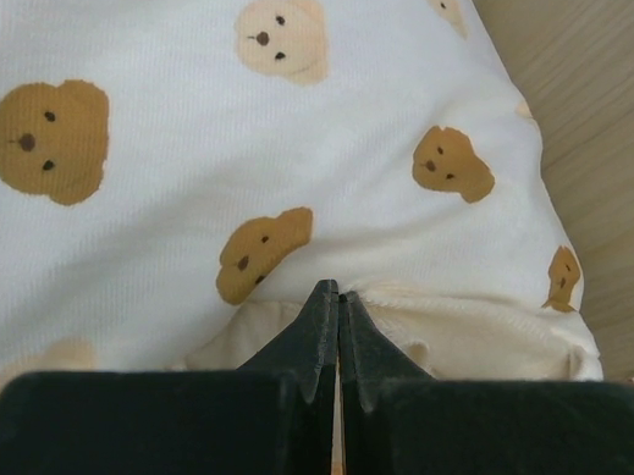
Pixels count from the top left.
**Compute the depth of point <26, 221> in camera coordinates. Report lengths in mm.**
Approximately 139 mm.

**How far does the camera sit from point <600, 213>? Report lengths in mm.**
Roughly 246 mm from the viewpoint.

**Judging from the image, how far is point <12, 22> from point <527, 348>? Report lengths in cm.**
That's roughly 20.4 cm.

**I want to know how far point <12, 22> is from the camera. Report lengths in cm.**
Point <12, 22> sits about 13.8 cm away.

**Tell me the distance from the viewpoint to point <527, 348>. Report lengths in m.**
It's 0.184 m away.

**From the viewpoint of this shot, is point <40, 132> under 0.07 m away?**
nope

